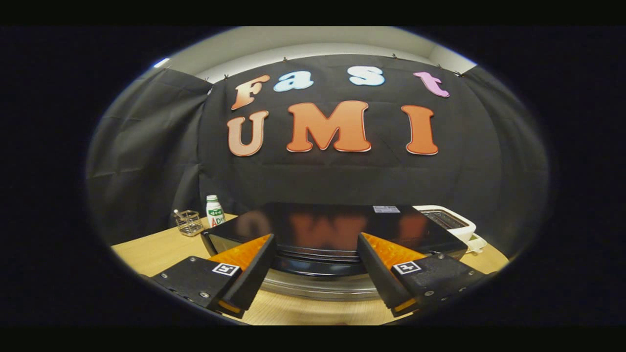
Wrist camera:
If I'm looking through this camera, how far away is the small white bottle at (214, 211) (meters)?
0.485 meters.
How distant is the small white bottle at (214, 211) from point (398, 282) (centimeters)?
~59.6 centimeters
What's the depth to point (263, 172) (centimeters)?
Estimated at 88.9 centimeters.
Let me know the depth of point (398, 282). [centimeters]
I'd say 6.2 centimeters.
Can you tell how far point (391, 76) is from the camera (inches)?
I'd say 24.2 inches.
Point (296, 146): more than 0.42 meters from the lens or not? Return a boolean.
True
